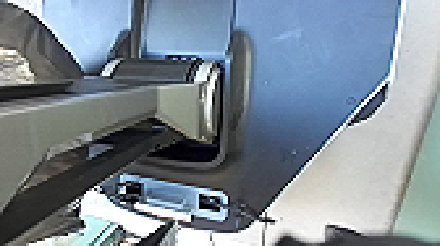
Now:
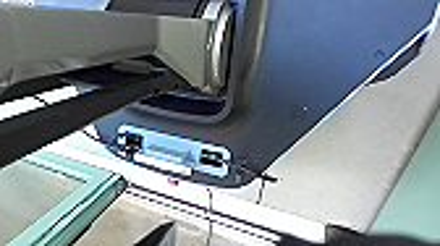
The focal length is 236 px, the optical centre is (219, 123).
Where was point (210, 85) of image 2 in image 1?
[205, 135]
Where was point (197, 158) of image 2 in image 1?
[197, 204]
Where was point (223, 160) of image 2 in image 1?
[221, 205]
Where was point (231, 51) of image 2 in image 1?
[222, 104]
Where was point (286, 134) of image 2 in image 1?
[278, 176]
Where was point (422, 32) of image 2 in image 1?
[384, 82]
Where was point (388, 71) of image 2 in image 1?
[363, 114]
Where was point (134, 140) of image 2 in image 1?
[134, 187]
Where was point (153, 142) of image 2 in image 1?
[151, 189]
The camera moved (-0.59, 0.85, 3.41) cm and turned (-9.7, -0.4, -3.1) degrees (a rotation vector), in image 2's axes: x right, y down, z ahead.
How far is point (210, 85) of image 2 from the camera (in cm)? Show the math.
Same point in image 1: (205, 135)
Lens distortion: small
Without the rotation = (205, 135) rotated by (9.7, 0.4, 3.1) degrees = (207, 94)
Disparity in y = 94 − 85 = 9 px, too small to triangulate
Depth ≈ 30.9 cm
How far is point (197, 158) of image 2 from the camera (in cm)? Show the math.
Same point in image 1: (197, 204)
Lens distortion: small
Without the rotation = (197, 204) rotated by (9.7, 0.4, 3.1) degrees = (196, 160)
Disparity in y = 160 − 158 = 2 px, too small to triangulate
Depth ≈ 43.0 cm
